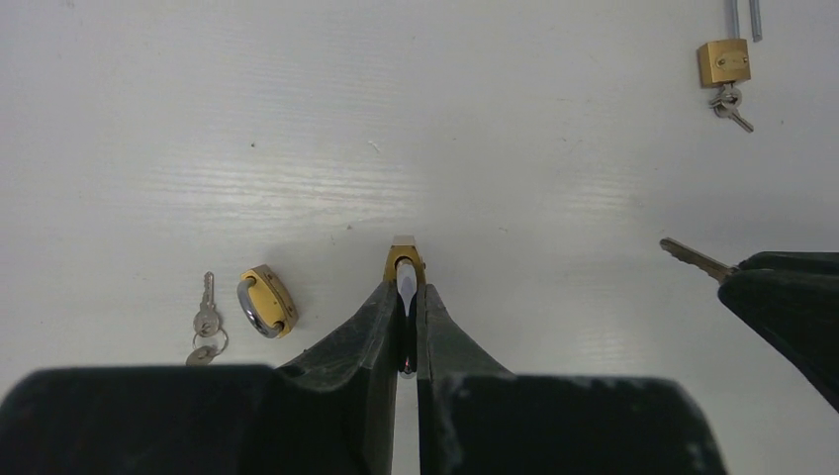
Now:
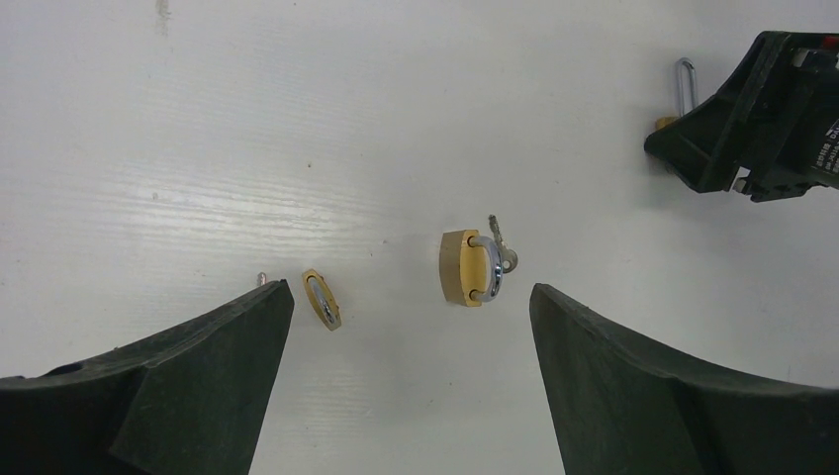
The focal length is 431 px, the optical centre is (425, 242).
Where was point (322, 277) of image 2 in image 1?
[270, 274]
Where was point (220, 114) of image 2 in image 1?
[144, 94]
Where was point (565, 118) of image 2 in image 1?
[572, 57]
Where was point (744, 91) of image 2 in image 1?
moved
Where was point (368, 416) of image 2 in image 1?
hidden
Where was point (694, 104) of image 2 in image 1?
[754, 26]
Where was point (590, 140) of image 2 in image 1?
[606, 82]
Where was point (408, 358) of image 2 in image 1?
hidden
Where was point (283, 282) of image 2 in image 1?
on the gripper
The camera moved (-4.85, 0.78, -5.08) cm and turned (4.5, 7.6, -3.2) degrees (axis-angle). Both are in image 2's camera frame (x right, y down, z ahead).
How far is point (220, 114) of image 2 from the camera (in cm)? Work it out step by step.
Match in image 1: (144, 94)
Lens distortion: small
Without the rotation = (144, 94) rotated by (-4.5, -7.6, 3.2) degrees = (72, 100)
Shift in x = 72 - 220 = -148 px
Pixels from centre = 72 - 425 = -353 px
Depth = (focal length * move right - pixels from centre * move ahead) / shift = (431 * (-4.85) - (-353) * (-5.08)) / (-148) = (-2090.35 - 1793.24) / (-148) = -3883.59 / (-148) = 26.2 cm
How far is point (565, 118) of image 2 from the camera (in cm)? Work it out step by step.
Match in image 1: (572, 57)
Lens distortion: small
Without the rotation = (572, 57) rotated by (-4.5, -7.6, 3.2) degrees = (516, 108)
Shift in x = 516 - 565 = -49 px
Pixels from centre = 516 - 425 = 91 px
Depth = (focal length * move right - pixels from centre * move ahead) / shift = (431 * (-4.85) - 91 * (-5.08)) / (-49) = (-2090.35 - (-462.28)) / (-49) = -1628.07 / (-49) = 33.2 cm
